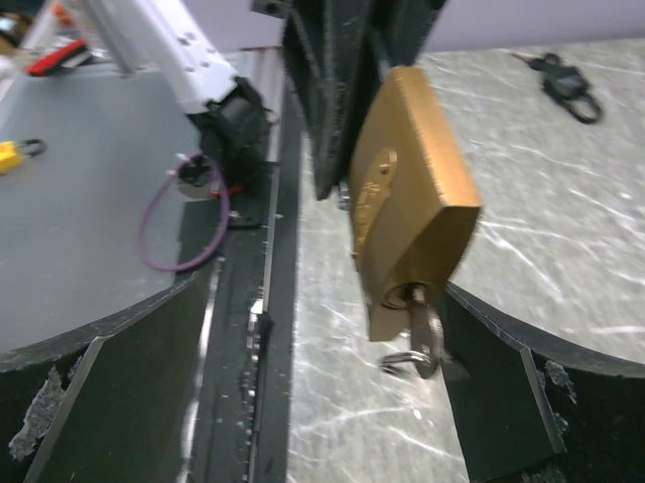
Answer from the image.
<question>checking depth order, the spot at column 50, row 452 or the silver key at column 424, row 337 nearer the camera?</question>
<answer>That would be the spot at column 50, row 452.</answer>
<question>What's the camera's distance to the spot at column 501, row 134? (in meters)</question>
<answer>Looks like 0.59m.</answer>
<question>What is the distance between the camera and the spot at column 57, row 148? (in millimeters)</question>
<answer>About 652mm.</answer>
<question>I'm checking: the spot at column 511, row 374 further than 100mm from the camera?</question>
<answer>no</answer>
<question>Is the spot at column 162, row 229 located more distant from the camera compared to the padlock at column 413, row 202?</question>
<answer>yes</answer>
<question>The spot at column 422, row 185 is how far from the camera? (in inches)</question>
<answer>Around 3in.</answer>
